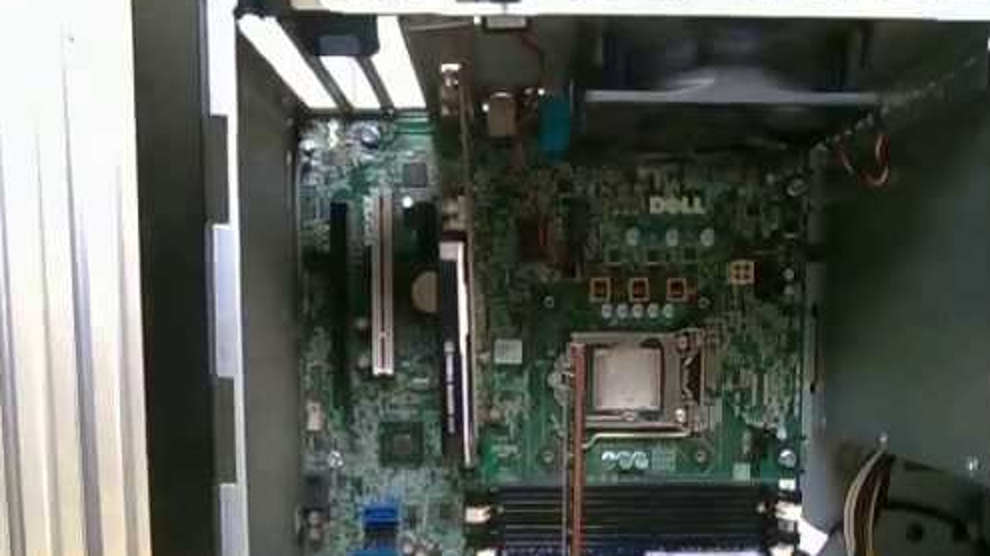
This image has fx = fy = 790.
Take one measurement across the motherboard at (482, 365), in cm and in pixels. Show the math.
True size ≈ 24.4 cm
Opposite edges: (305, 367), (803, 364)
Apparent size = √((803 - 305)² + (367 - 364)²) = 498 px
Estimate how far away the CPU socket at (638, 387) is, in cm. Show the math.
True size ≈ 4.9 cm
Opposite edges: (637, 335), (640, 435)
Apparent size = √((640 - 637)² + (435 - 335)²) = 100 px
Distance from the camera = focal length × true size / apparent size = 790 × 4.9 / 100 = 38.7 cm
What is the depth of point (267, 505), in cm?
33.9
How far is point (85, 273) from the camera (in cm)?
39.0
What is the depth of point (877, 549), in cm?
40.6
